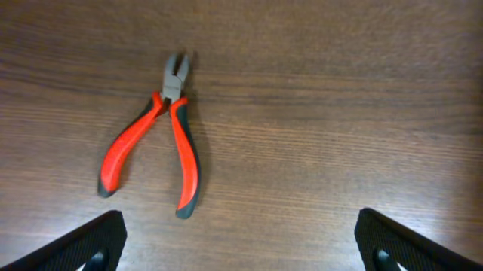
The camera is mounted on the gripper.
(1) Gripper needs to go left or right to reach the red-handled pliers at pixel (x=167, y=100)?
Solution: left
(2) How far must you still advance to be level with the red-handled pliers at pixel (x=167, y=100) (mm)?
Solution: 87
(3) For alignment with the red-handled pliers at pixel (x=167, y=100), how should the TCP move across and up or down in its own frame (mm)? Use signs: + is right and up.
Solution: [-50, 21]
